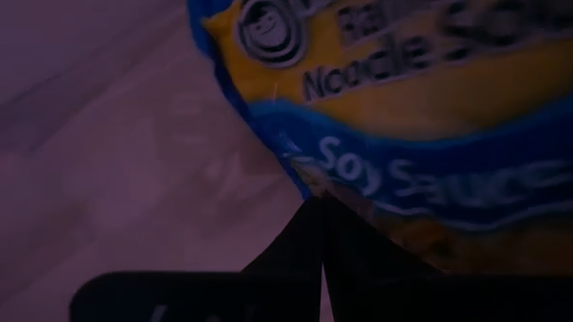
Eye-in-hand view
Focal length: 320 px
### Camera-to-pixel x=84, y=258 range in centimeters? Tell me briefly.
Looks like 14.3 cm.

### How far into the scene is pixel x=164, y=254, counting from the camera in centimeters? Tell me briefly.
Close to 14.4 cm.

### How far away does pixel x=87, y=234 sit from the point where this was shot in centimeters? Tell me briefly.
Estimated at 13.9 cm.

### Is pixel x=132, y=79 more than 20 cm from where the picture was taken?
no

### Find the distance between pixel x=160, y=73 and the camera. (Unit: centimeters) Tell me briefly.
Roughly 11.6 cm from the viewpoint.

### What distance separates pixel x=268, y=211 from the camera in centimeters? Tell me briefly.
It's about 13.8 cm away.

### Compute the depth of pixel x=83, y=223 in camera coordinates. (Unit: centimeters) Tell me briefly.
Maybe 13.7 cm.

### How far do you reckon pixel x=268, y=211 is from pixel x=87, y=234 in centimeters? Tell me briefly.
I get 8.0 cm.

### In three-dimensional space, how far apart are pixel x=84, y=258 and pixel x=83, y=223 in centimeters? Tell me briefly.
My estimate is 1.9 cm.

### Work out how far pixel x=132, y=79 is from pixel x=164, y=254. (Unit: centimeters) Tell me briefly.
Approximately 7.7 cm.

